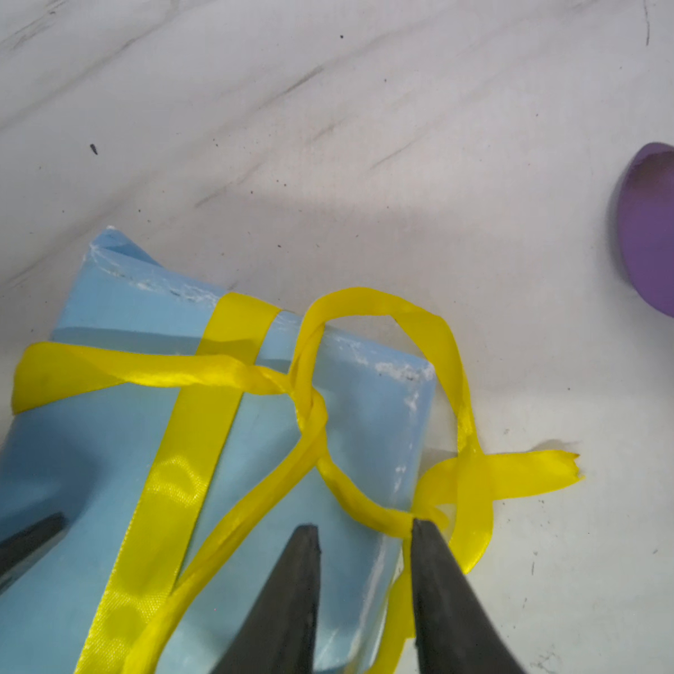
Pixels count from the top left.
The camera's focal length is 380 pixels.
Along the horizontal axis, is the yellow ribbon near column 61, row 370 to the left of the gripper? Return a boolean.
=> True
Which side of the frame must the light blue gift box near column 76, row 457 be shifted toward so it is in line with the gripper?
=> Right
